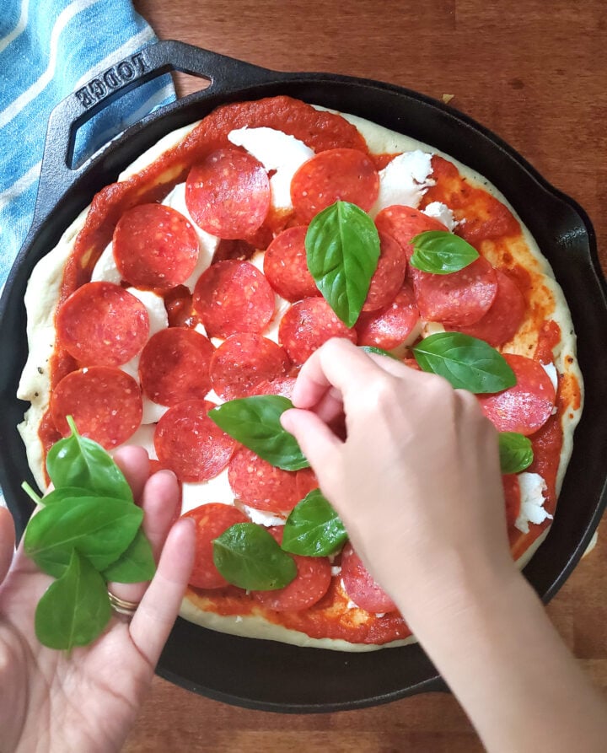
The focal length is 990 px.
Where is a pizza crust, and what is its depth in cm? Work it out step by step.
Pixel: (523, 344)
Opposite edges: (18, 395), (570, 331)
Apparent size = sqrt((570 - 18)^2 + (395 - 331)^2) = 556 px
Physical size ≈ 29.3 cm
Depth = focal length * physical size / apparent size = 990 * 29.3 / 556 = 52.2 cm
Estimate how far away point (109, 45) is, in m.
0.551
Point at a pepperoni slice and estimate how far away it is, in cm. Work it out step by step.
Pixel: (102, 325)
Opposite edges: (56, 320), (148, 329)
Apparent size = sqrt((148 - 56)^2 + (329 - 320)^2) = 92 px
Physical size ≈ 4.8 cm
Depth = focal length * physical size / apparent size = 990 * 4.8 / 92 = 51.7 cm
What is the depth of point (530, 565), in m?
0.542
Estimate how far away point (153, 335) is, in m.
0.518
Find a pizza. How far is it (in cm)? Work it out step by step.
Pixel: (259, 315)
Opposite edges: (27, 298), (579, 374)
Apparent size = sqrt((579 - 27)^2 + (374 - 298)^2) = 557 px
Physical size ≈ 28.9 cm
Depth = focal length * physical size / apparent size = 990 * 28.9 / 557 = 51.4 cm
